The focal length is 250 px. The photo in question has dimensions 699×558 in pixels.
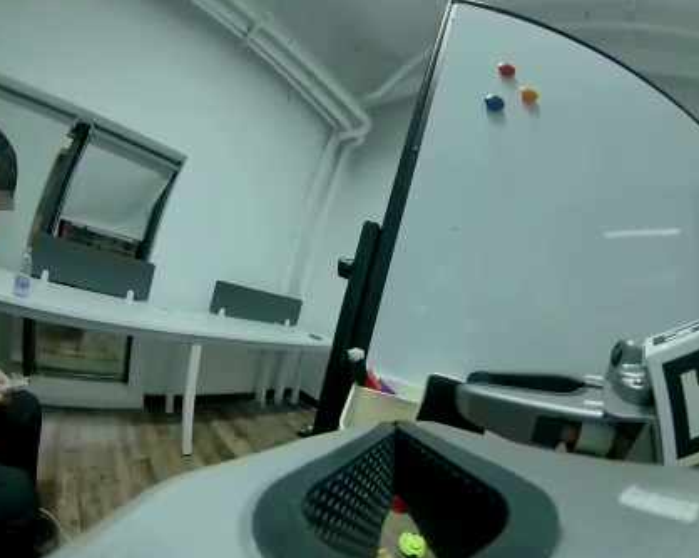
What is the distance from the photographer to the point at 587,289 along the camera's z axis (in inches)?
9.14

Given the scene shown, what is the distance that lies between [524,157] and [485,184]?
7.7 centimetres

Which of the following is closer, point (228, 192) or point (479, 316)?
point (479, 316)

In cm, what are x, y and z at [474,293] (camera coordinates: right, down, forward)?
(14.0, 1.5, 26.2)

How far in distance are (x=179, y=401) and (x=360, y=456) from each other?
2224mm

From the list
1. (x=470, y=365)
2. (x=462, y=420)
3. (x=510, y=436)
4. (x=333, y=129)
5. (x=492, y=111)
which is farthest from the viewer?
(x=333, y=129)

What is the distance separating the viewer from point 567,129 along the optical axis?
26.9 centimetres

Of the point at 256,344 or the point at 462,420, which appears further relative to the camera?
the point at 256,344

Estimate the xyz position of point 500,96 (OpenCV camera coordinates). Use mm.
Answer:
(215, -283, 296)

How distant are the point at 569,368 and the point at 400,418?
218 mm

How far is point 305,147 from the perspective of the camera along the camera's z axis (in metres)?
2.270

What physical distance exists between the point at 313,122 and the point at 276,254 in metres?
1.320

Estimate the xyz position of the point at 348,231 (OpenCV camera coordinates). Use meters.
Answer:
(-0.011, -0.443, 2.346)

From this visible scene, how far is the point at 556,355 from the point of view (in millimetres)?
229

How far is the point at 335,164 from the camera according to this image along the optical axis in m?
2.500

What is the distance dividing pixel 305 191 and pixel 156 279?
144.9 centimetres

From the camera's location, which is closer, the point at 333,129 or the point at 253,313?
the point at 253,313

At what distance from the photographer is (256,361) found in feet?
7.125

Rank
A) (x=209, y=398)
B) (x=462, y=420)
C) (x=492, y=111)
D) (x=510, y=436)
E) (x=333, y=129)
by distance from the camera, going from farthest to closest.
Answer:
1. (x=333, y=129)
2. (x=209, y=398)
3. (x=492, y=111)
4. (x=462, y=420)
5. (x=510, y=436)

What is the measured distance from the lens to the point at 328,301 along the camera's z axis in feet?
7.699

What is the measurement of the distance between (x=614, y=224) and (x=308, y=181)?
2.413 metres

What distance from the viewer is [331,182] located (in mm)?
2477

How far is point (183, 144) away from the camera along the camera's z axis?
5.096 ft
